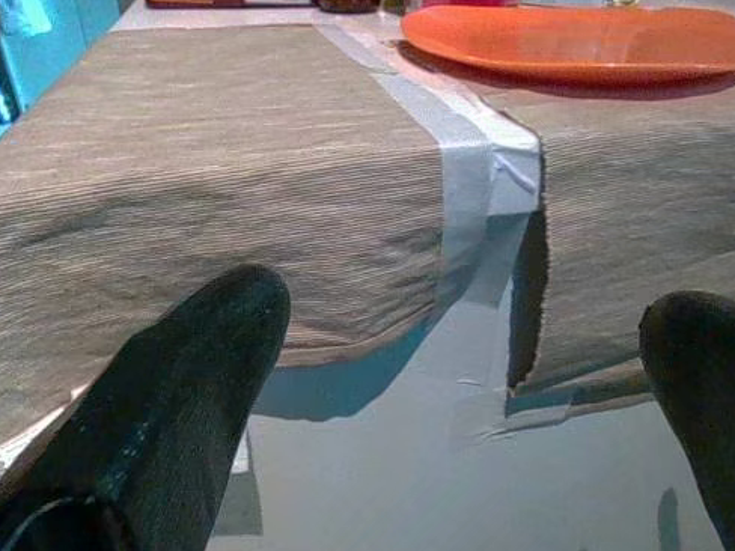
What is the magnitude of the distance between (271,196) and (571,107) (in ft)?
0.505

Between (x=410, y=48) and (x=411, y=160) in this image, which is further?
(x=410, y=48)

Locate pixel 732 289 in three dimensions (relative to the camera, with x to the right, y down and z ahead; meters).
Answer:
(0.202, 0.008, 0.325)

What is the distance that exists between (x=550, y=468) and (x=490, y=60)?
26.3cm

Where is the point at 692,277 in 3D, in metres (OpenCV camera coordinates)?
(0.170, 0.001, 0.309)

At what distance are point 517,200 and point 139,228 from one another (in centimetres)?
15.2

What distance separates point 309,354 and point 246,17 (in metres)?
0.401

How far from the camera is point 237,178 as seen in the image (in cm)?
22.9

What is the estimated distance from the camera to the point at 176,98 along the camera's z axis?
12.30 inches

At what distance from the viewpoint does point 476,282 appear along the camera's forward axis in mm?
299

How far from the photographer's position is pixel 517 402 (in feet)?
1.188

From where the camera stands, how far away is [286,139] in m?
0.252

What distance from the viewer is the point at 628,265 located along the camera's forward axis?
28.8cm

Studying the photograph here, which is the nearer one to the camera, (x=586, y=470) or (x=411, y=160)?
(x=411, y=160)

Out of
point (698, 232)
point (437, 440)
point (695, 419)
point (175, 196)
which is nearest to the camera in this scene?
point (695, 419)

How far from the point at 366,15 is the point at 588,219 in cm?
38.2

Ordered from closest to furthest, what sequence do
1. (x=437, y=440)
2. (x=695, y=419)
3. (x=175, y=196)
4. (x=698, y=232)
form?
(x=695, y=419), (x=175, y=196), (x=698, y=232), (x=437, y=440)

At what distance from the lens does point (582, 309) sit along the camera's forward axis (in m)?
0.295

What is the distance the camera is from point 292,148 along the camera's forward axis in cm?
24.3

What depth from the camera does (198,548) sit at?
7.7 cm

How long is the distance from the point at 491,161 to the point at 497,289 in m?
0.078

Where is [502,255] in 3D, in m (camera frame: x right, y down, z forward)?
(0.064, -0.010, 0.285)

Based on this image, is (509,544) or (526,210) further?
(509,544)
